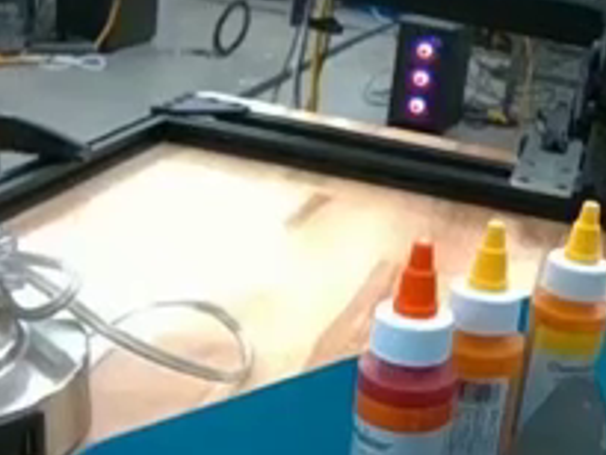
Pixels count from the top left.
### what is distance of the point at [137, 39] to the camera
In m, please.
4.537 m

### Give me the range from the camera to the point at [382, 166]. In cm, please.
91.0 cm

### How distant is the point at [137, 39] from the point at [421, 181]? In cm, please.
380.4 cm

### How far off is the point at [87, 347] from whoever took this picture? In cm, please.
47.7 cm

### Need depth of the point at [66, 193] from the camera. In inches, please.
31.1 in

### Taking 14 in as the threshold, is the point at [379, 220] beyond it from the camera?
yes

